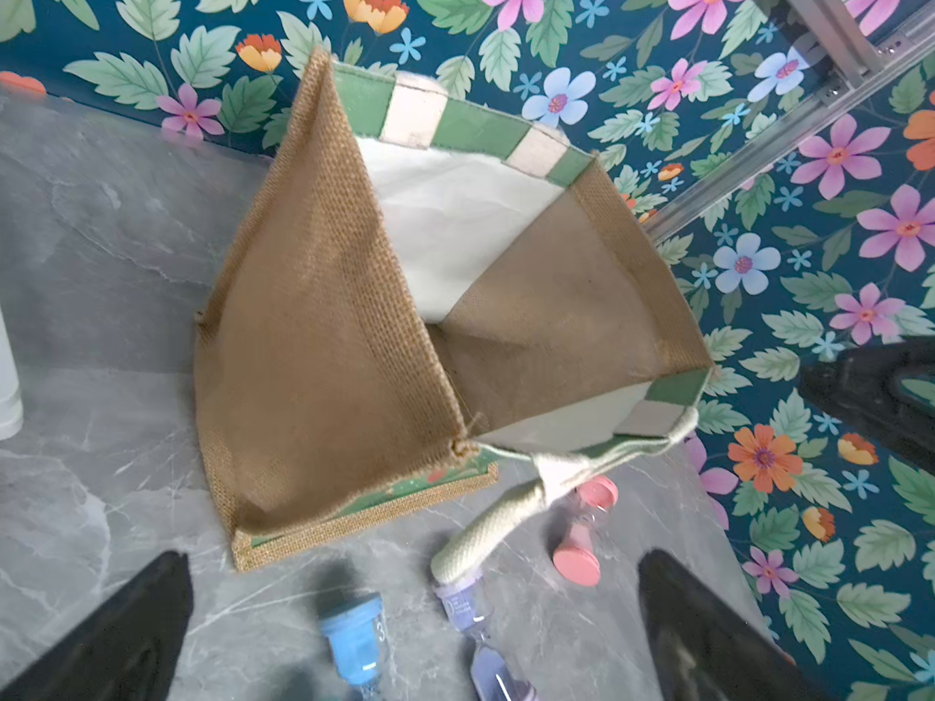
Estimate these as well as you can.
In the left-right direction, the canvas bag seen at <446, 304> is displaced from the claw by 0.024 metres to the right.
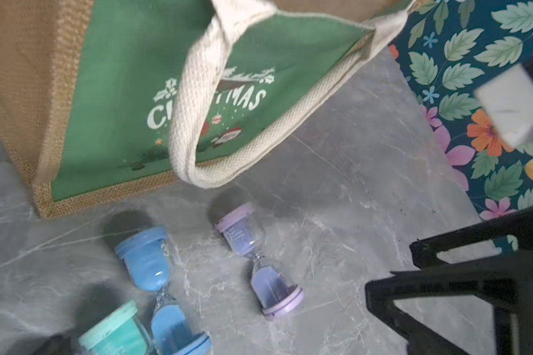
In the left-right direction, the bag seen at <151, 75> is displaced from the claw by 0.054 metres to the left.
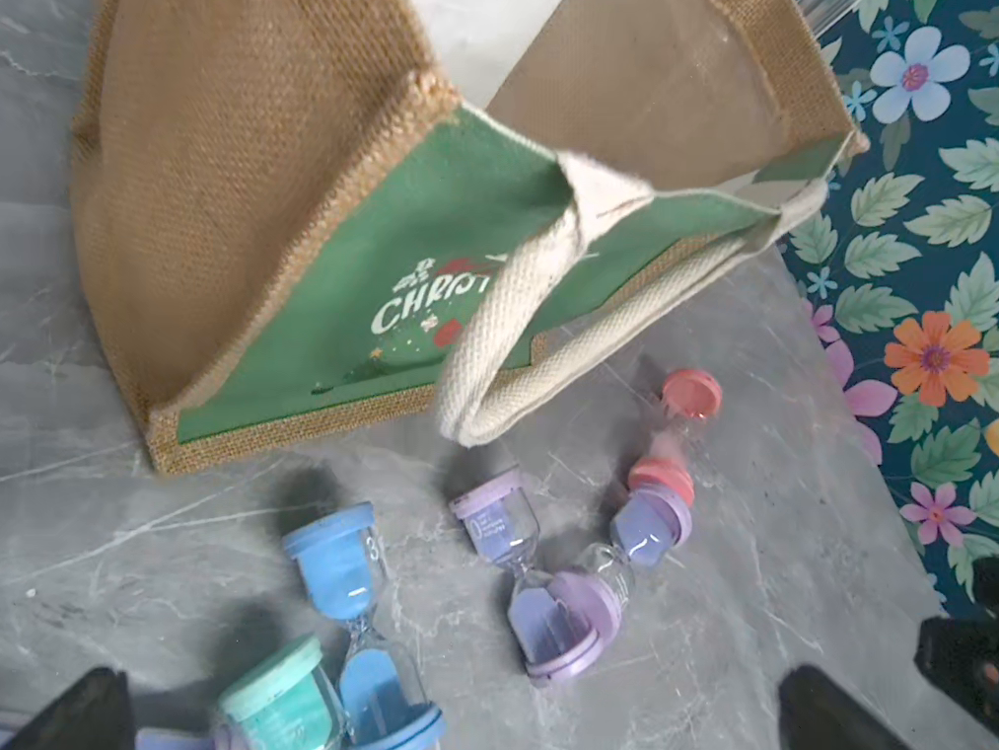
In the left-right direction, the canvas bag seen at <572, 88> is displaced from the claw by 0.064 metres to the right.
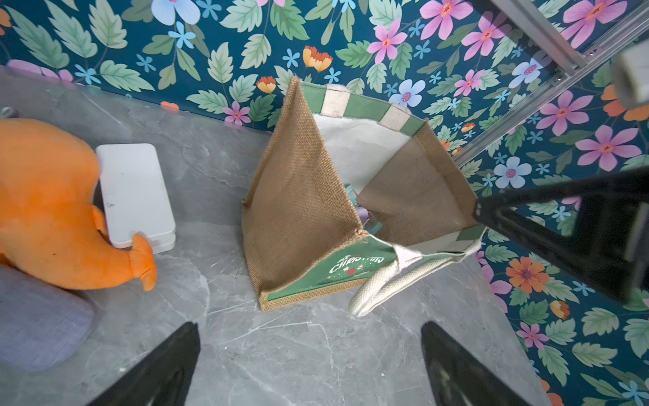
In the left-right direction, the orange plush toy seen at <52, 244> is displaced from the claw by 0.261 metres to the left.
